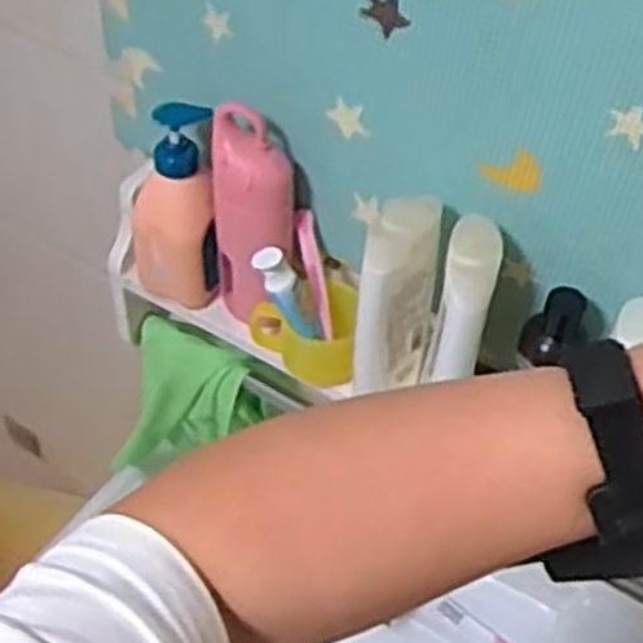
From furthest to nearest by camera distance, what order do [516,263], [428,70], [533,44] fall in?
[516,263] > [428,70] > [533,44]

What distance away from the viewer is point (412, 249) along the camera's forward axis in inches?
28.76

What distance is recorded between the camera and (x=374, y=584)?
1.085 ft

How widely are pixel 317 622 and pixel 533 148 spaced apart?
43.2 centimetres

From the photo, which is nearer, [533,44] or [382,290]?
[533,44]

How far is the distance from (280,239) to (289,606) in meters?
0.541

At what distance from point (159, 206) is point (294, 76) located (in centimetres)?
19.3

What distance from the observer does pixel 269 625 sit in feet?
1.083

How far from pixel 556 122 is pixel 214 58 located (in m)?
0.299

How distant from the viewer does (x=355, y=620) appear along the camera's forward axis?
1.134ft

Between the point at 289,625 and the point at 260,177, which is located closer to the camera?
the point at 289,625

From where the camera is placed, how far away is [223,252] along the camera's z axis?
89.5cm

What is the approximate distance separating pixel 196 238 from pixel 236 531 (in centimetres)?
59.5

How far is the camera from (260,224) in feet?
2.758

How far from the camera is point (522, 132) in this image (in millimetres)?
674

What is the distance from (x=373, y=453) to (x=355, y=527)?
27 millimetres

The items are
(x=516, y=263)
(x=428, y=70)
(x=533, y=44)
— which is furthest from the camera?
(x=516, y=263)

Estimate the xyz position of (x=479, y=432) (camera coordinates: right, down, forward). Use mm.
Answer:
(54, 38, 338)

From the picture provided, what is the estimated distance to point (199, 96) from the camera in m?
0.846

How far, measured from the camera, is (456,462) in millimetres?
332

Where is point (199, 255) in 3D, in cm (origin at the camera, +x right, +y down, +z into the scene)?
(-10.7, -6.0, 91.5)

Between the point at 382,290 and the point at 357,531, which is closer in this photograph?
the point at 357,531

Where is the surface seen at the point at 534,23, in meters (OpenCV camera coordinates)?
(0.132, -0.184, 0.604)
